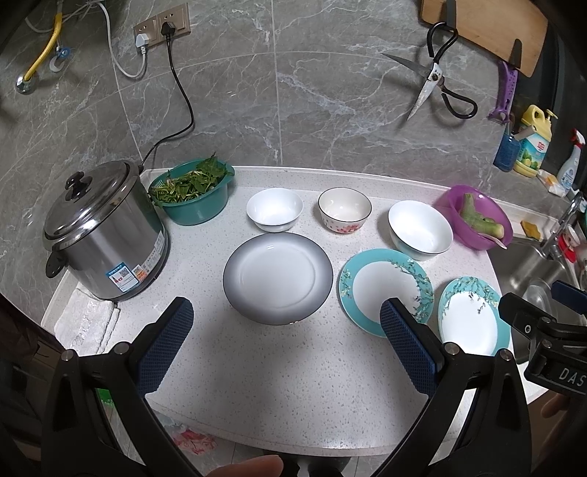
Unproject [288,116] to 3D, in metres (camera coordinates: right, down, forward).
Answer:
(0.004, -0.250, 0.426)

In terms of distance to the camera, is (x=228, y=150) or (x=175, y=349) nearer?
(x=175, y=349)

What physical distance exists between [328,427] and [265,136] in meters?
0.548

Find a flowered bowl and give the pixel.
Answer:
(344, 215)

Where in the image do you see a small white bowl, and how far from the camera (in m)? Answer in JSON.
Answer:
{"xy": [274, 209], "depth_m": 0.489}

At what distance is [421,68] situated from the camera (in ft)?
0.856

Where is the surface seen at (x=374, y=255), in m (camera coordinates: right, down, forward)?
(0.162, 0.036, 0.396)

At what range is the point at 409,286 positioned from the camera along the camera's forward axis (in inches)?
13.89

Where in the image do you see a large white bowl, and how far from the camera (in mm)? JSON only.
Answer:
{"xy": [420, 230], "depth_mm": 445}

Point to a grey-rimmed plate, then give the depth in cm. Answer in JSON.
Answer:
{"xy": [278, 278], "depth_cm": 38.1}

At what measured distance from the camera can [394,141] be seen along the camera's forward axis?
421mm

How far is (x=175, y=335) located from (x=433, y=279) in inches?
17.06

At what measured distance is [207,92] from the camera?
0.398m

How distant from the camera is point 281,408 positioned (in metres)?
0.240

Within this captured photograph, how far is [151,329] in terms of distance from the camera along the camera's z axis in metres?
0.072

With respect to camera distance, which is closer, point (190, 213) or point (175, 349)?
point (175, 349)

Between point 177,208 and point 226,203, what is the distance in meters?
0.125

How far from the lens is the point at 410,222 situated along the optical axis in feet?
1.486

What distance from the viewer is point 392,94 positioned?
34.6 centimetres

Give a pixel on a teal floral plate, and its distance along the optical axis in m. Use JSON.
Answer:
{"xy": [385, 286], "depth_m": 0.358}

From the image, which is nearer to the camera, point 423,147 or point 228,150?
point 423,147

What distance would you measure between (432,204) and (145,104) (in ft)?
2.573

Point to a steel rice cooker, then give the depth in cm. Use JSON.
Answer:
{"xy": [103, 235], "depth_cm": 25.2}
